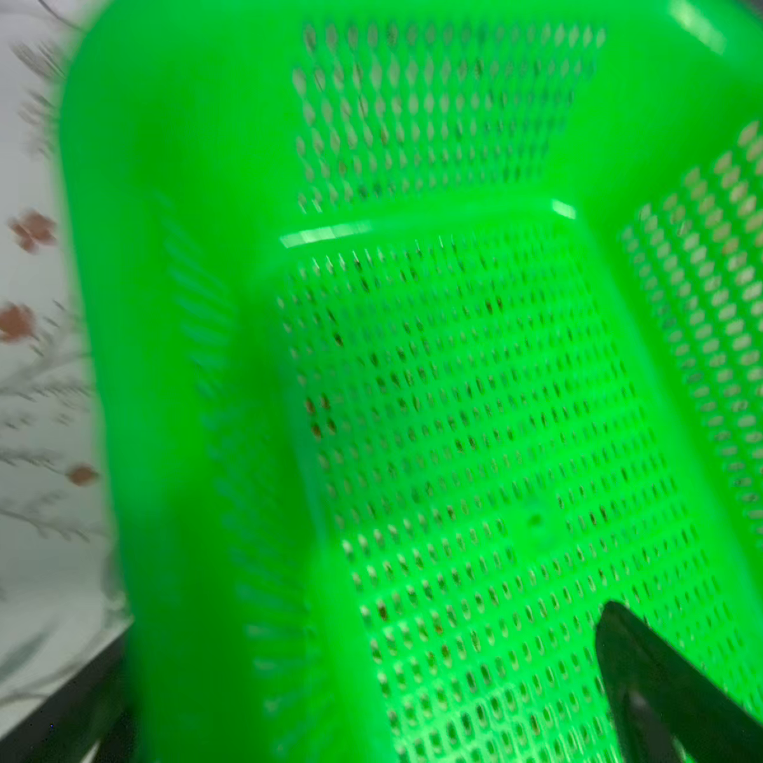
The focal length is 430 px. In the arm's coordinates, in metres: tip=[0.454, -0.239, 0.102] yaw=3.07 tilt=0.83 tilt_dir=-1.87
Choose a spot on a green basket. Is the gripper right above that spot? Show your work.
Green basket: at (468, 430)
Going straight down, the gripper lands at: (337, 587)
Offset right in the picture ≈ 0.059 m
Offset up in the picture ≈ 0.060 m
Picture right, in the arm's axes = (cos(yaw), sin(yaw)) = (cos(3.07), sin(3.07)) = (-0.997, 0.072)
Picture up, in the arm's axes = (-sin(yaw), cos(yaw)) = (-0.072, -0.997)
Move = offset right × picture right + offset up × picture up = 0.059 × (-0.997, 0.072) + 0.060 × (-0.072, -0.997) = (-0.063, -0.056) m
Goal = tip + move = (0.454, -0.239) + (-0.063, -0.056) = (0.391, -0.295) m
Distance to move = √((-0.063)² + (-0.056)²) = 0.084 m
Lined up (within 0.02 m)? 0.084 ≥ 0.02, so no
